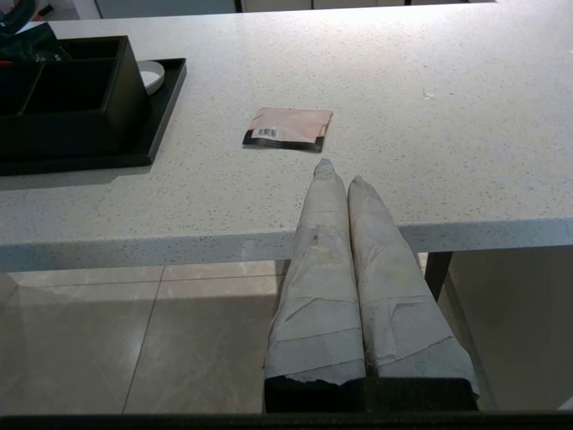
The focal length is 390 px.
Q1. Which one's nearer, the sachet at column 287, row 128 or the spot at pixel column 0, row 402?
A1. sachet at column 287, row 128

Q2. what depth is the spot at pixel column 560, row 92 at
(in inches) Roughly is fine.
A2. 19

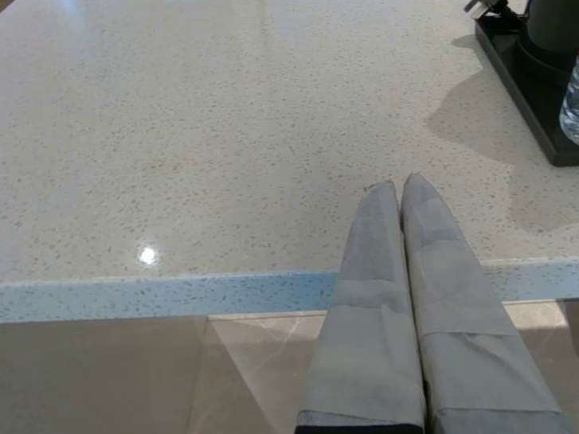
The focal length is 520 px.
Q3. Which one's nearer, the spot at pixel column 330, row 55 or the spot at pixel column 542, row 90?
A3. spot at pixel column 542, row 90

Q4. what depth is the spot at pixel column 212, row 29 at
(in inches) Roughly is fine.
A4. 21

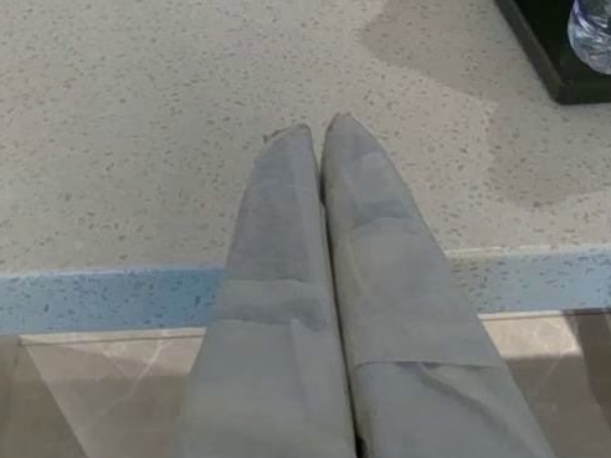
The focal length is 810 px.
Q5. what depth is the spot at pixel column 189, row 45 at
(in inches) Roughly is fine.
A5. 16

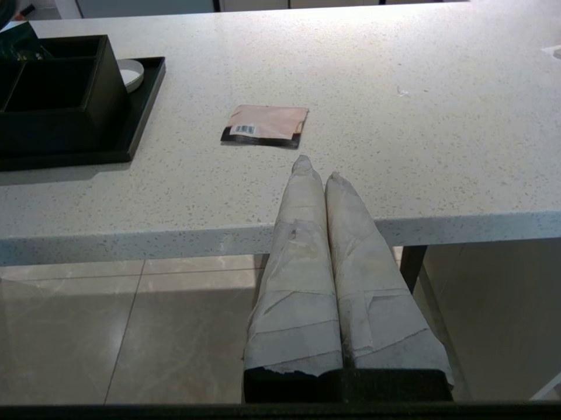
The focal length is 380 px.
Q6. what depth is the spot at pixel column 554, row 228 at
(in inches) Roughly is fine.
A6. 14

